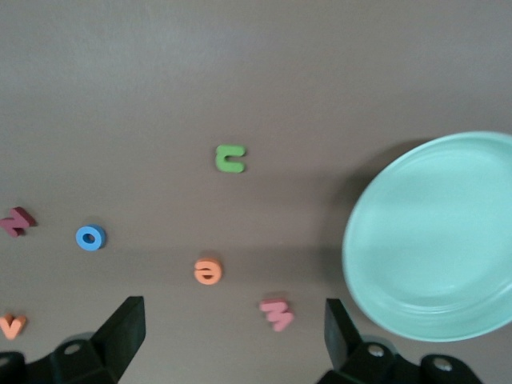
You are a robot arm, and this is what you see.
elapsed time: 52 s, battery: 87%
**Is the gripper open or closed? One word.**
Open

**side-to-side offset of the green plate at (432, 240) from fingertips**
Right 7.0 inches

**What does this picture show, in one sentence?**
A view from a gripper camera of small colorful letter pieces and a mint-colored plate on a grey-brown surface.

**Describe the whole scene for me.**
A plain grey-brown surface has several small colorful letter-shaped pieces scattered on it, in green, blue, orange, pink and dark red. A round mint-colored plate sits on the right, partly cut off by the frame. Two black gripper fingers reach in from the bottom edge.

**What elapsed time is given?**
The elapsed time is 52 s.

